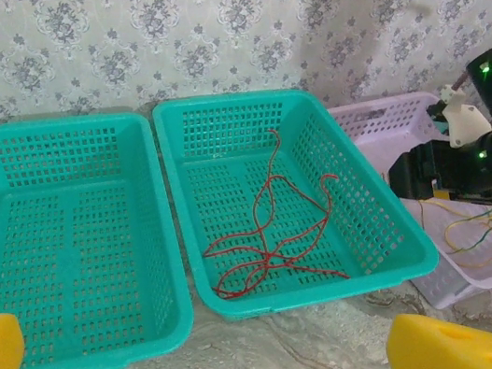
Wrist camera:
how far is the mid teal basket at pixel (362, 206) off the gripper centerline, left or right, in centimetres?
right by 20.6 centimetres

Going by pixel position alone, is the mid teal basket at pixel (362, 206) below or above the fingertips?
above

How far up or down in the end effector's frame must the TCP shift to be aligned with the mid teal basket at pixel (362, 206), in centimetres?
down by 14.2 centimetres

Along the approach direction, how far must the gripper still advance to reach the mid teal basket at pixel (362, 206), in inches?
approx. 13.9 inches

